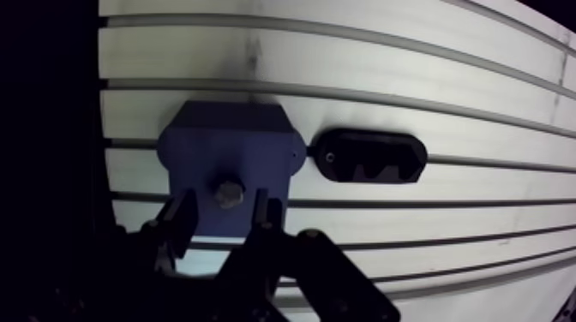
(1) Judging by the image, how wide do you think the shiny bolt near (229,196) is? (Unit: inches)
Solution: 0.7
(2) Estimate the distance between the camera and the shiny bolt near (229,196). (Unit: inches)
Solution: 7.5
